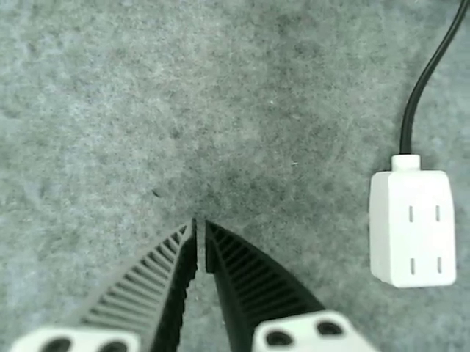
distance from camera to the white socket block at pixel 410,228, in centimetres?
13.9
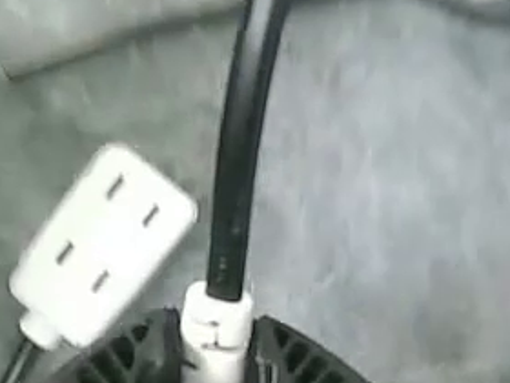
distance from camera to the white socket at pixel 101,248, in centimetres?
21.8
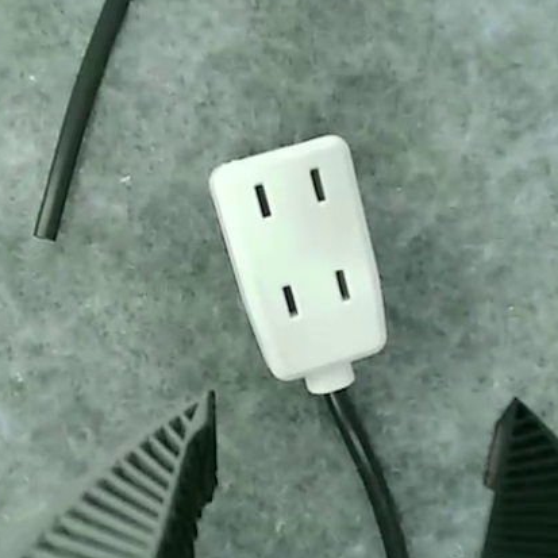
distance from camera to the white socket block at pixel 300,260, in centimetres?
12.9
